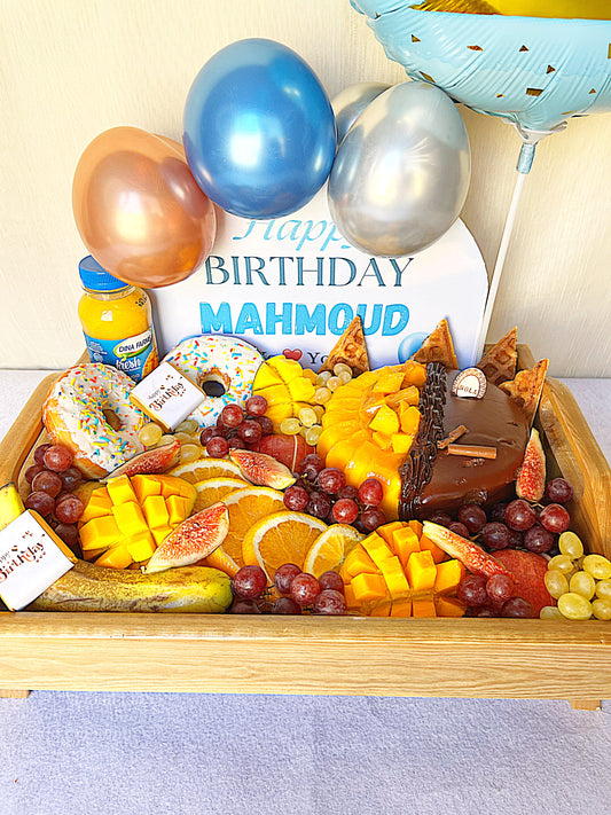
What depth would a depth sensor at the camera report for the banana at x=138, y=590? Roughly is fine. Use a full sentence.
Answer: The distance between the lens and the banana at x=138, y=590 is 0.59 metres.
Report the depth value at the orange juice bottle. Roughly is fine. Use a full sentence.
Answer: The orange juice bottle lies at roughly 0.76 metres from the camera.
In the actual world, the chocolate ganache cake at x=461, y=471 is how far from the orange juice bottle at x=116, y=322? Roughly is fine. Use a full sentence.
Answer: The estimated distance from the orange juice bottle at x=116, y=322 to the chocolate ganache cake at x=461, y=471 is 0.37 metres.
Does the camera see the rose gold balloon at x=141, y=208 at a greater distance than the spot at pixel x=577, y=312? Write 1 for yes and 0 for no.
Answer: 0
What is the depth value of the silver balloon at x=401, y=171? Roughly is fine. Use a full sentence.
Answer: The range from the camera to the silver balloon at x=401, y=171 is 0.60 metres.
